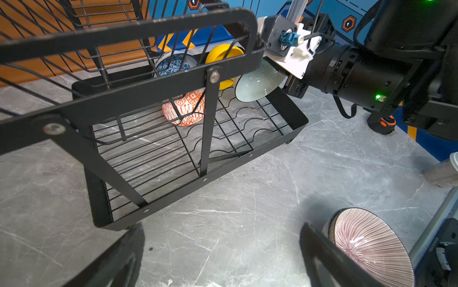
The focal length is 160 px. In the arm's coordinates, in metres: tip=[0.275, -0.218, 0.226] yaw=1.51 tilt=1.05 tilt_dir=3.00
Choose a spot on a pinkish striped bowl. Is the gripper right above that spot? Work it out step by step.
Pinkish striped bowl: pixel (360, 233)
Going straight down, the gripper lands at: (203, 246)
Offset right in the image ≈ 0.272 m
Offset up in the image ≈ 0.016 m
Image right, in the arm's axes = (cos(yaw), sin(yaw)) = (cos(1.51), sin(1.51)) = (0.061, 0.998)
Image up, in the arm's axes = (-sin(yaw), cos(yaw)) = (-0.998, 0.061)
Move = offset right × image right + offset up × image up = 0.272 × (0.061, 0.998) + 0.016 × (-0.998, 0.061) = (0.001, 0.272) m
Goal = tip + move = (0.275, -0.218) + (0.001, 0.272) = (0.276, 0.054) m
Distance to move = √(0.001² + 0.272²) = 0.272 m
Lined up (within 0.02 m)? 0.272 ≥ 0.02, so no
